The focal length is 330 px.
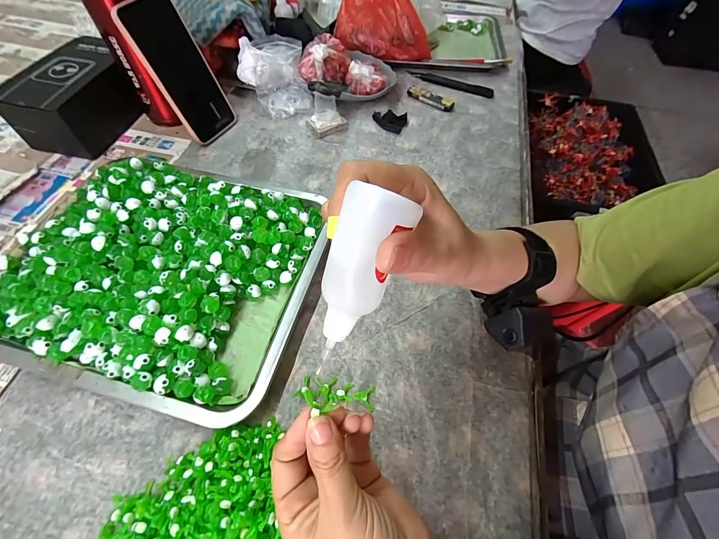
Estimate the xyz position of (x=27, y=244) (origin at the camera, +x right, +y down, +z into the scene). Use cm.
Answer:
(-34.3, -2.6, 33.9)

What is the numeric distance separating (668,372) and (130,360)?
1.309 ft

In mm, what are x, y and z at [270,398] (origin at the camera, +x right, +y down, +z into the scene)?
(-78, 113, 288)

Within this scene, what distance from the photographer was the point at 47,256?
1.035ft

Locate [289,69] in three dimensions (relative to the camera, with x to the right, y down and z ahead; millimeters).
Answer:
(-107, -306, 503)

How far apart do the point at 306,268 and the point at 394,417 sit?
16.2cm

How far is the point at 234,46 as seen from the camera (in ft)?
1.678

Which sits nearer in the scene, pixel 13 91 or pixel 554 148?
pixel 13 91

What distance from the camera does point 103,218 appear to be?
335 millimetres

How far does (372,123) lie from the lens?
50.1 cm

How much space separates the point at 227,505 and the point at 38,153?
0.531m

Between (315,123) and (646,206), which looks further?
(315,123)

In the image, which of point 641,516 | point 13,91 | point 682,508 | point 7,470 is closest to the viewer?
point 682,508

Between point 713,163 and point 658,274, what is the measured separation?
2.038 m

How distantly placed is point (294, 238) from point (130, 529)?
26.5 centimetres

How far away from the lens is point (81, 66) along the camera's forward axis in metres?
0.441

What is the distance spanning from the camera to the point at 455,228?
0.602 feet

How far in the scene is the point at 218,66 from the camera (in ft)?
1.700

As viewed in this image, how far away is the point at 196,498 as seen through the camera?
0.768 ft

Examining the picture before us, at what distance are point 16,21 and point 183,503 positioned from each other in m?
0.949

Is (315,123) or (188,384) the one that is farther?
(315,123)

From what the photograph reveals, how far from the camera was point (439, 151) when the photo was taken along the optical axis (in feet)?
1.536

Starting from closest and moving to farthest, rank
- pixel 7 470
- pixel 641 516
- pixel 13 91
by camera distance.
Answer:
1. pixel 641 516
2. pixel 7 470
3. pixel 13 91
